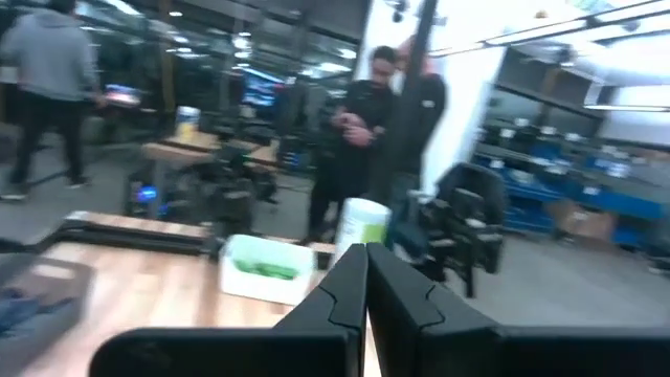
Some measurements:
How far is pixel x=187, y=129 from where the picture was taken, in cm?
Roughly 233.6 cm.
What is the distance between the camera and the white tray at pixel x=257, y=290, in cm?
Roughly 70.0 cm.
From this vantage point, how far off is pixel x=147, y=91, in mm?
Roughly 3978 mm.
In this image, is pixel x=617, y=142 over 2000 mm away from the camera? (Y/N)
Y.
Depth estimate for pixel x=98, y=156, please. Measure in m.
Roughly 4.059 m.
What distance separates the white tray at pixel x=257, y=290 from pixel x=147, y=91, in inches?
Roughly 162.4 in.
